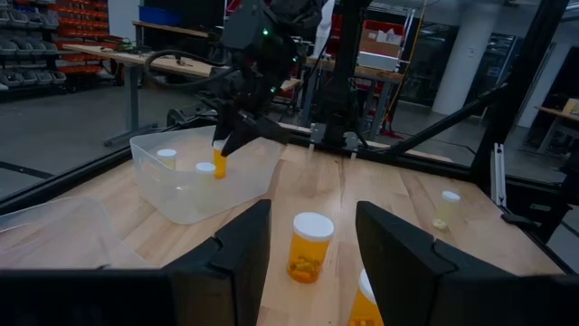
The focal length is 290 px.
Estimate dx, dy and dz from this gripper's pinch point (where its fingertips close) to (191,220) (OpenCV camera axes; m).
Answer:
(-0.146, 0.055, 0.286)

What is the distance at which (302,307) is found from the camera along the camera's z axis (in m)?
0.301

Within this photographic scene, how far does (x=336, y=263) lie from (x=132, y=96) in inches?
111.77

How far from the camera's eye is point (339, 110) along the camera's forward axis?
719 mm

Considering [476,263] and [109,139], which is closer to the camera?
[476,263]

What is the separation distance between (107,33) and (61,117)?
5.341 ft

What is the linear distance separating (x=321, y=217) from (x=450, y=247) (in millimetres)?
268

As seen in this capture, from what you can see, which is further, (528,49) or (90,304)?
(528,49)

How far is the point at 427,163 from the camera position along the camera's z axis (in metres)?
0.778

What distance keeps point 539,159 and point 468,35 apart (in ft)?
6.754

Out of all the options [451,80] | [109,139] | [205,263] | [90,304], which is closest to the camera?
[90,304]

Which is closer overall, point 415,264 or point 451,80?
point 415,264

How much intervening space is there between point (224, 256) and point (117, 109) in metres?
4.098

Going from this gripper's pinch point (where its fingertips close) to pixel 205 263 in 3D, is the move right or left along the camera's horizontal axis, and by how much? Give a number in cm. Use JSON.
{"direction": "left", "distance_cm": 2.8}

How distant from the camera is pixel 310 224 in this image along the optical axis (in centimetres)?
32.1

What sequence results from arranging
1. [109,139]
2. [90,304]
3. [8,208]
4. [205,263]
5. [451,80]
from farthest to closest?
1. [451,80]
2. [109,139]
3. [8,208]
4. [205,263]
5. [90,304]

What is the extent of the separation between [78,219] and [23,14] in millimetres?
4233

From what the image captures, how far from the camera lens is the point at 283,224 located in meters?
0.431

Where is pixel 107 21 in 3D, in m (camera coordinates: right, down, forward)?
(-2.474, -1.938, 3.881)

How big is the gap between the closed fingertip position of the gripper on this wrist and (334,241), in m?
0.322

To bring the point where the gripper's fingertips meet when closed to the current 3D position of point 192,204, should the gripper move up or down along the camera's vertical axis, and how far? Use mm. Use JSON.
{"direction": "down", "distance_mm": 32}

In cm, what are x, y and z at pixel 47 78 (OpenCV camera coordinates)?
(-292.7, -105.0, 346.9)

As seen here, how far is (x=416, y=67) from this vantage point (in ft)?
15.321

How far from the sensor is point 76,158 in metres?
2.236

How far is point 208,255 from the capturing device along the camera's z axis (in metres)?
0.065

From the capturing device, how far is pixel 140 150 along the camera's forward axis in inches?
15.29

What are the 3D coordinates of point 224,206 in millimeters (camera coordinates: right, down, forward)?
(-101, 60, 440)
